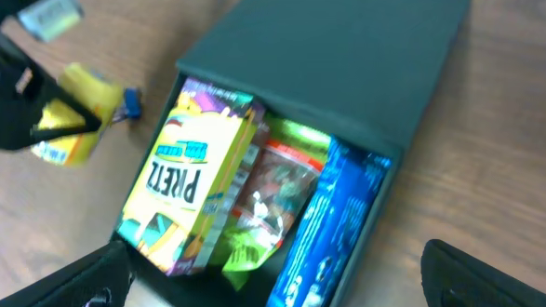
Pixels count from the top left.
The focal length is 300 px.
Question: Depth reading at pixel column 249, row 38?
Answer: 26.6 centimeters, roughly.

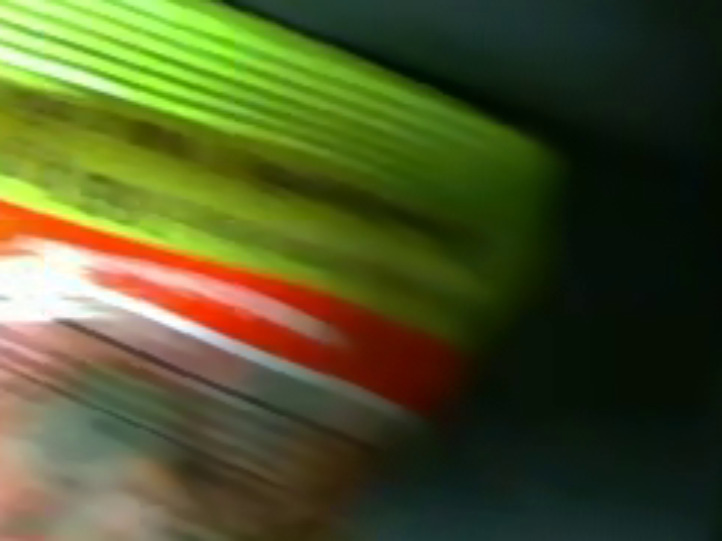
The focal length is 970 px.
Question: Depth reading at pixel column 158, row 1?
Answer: 9.3 centimeters, roughly.

